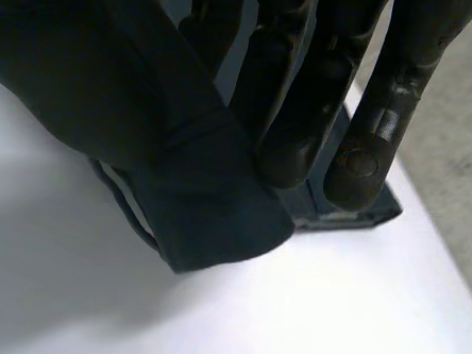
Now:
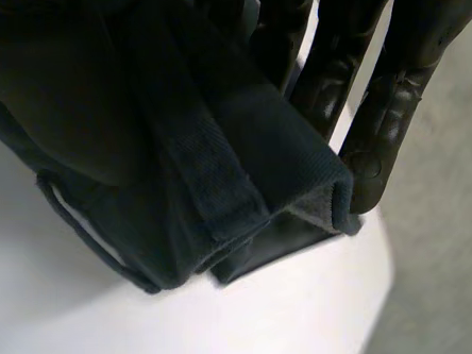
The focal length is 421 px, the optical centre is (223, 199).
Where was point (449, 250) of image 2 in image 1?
out of view
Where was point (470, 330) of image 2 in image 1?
out of view
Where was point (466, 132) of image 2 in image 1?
out of view
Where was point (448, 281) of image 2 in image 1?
out of view
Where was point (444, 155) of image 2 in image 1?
out of view
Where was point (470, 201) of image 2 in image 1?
out of view
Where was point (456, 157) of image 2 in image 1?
out of view
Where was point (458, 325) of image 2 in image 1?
out of view
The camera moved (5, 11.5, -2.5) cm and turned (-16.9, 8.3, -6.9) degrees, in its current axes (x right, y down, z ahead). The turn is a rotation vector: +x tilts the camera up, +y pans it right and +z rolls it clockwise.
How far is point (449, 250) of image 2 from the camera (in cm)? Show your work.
Match in image 1: out of view, so can't triangulate
Estimated depth ≈ 65.2 cm
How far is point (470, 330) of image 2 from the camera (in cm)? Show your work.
Match in image 1: out of view, so can't triangulate
Estimated depth ≈ 66.9 cm
